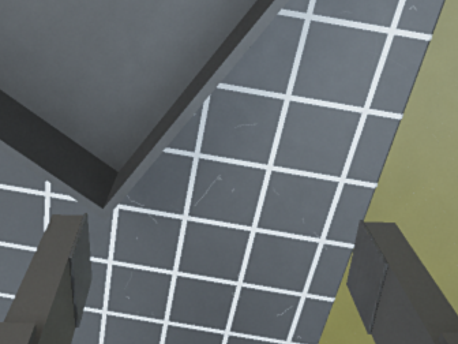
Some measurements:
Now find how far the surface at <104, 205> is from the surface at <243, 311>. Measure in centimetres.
16.5 centimeters

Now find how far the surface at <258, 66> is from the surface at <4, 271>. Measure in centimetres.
25.7 centimeters

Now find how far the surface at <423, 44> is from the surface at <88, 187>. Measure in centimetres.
22.5 centimeters

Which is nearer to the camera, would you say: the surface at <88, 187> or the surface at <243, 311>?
the surface at <88, 187>

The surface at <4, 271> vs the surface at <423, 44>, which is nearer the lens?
the surface at <423, 44>

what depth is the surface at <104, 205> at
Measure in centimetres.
31.0 centimeters

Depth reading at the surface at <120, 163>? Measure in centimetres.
35.0 centimeters

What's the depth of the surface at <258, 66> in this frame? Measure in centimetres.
32.6 centimeters

